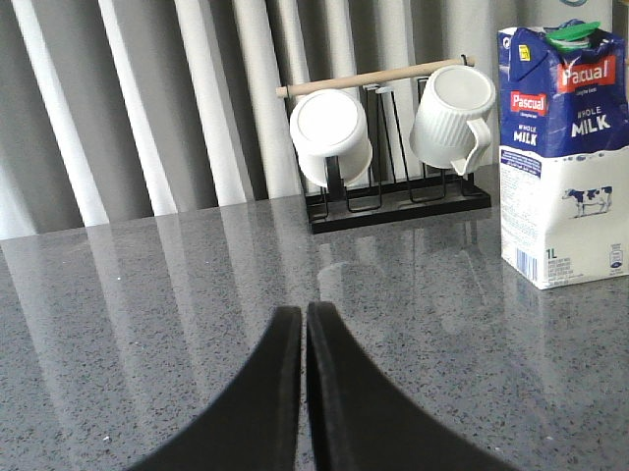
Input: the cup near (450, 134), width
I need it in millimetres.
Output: 83
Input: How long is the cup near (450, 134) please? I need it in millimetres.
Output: 117
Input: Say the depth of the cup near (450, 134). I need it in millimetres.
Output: 536
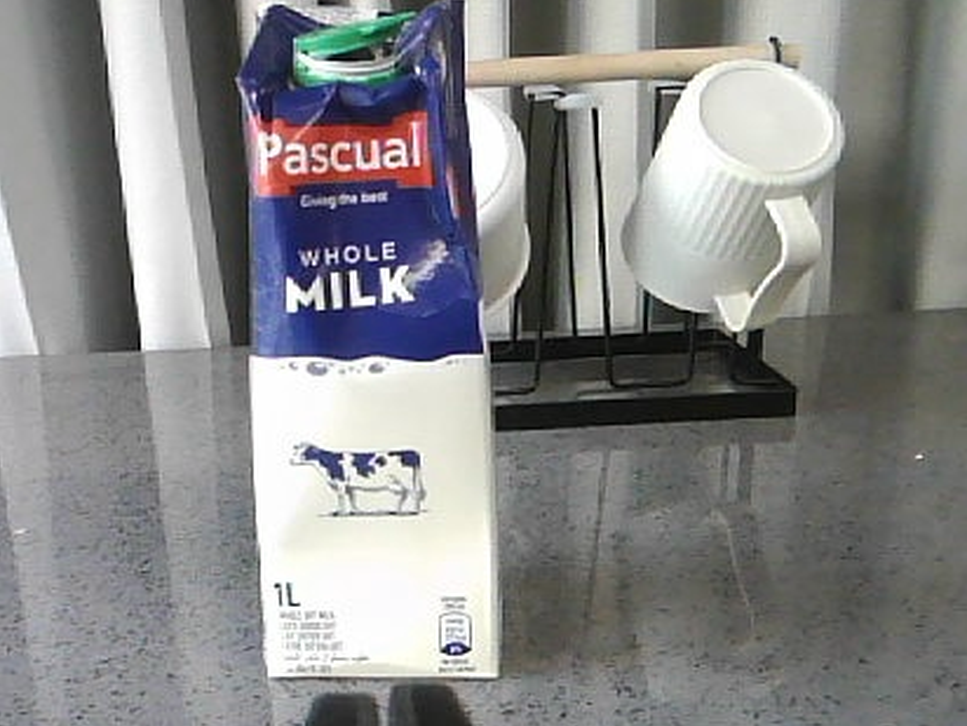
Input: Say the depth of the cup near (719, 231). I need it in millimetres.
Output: 530
